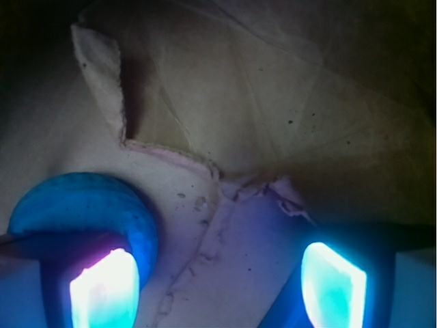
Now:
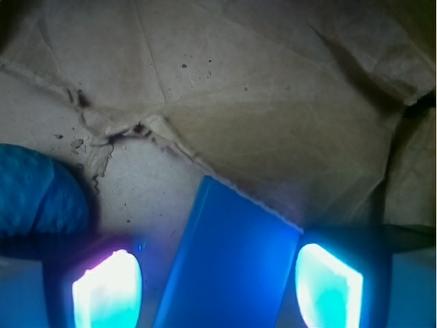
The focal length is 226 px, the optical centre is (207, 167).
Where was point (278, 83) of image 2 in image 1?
[378, 132]
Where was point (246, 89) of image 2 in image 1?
[348, 142]
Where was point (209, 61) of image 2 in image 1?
[313, 114]
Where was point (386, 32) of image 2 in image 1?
out of view
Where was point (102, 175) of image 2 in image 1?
[226, 229]
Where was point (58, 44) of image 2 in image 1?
[182, 114]
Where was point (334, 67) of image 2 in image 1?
[426, 113]
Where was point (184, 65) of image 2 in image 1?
[290, 121]
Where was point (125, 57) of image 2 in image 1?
[241, 120]
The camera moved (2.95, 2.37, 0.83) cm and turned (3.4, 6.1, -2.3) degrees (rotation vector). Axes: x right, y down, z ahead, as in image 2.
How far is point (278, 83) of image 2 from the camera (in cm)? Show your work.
Match in image 1: (378, 132)
Lens distortion: too large to triangulate
Depth by eye ≈ 7.7 cm
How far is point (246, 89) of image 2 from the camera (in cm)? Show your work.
Match in image 1: (348, 142)
Lens distortion: too large to triangulate
Depth by eye ≈ 7.5 cm
